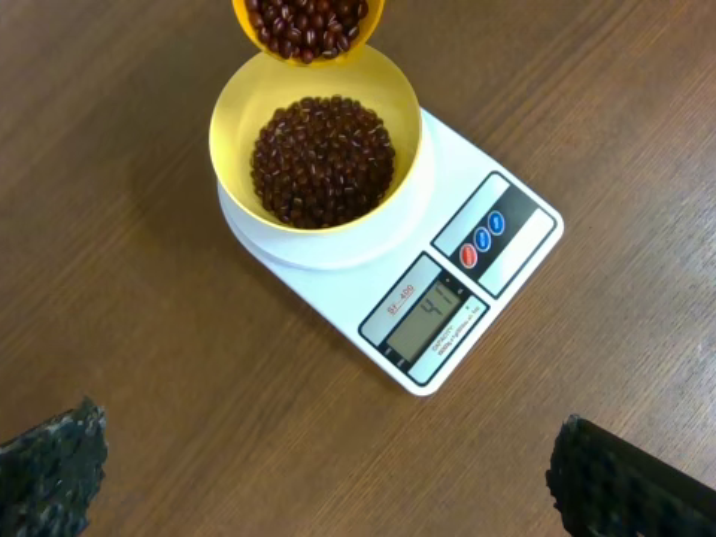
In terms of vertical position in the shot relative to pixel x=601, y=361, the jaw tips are further down.
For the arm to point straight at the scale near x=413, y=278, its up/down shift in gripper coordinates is 6.9 centimeters down.
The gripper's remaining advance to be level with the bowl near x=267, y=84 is 24.8 centimeters.
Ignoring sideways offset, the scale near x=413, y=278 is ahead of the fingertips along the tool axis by 20.6 centimeters.
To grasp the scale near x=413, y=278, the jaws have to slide right.
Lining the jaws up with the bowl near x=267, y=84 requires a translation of 4.2 centimeters left and 4.4 centimeters up.
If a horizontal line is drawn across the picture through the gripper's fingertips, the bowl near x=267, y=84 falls above it.
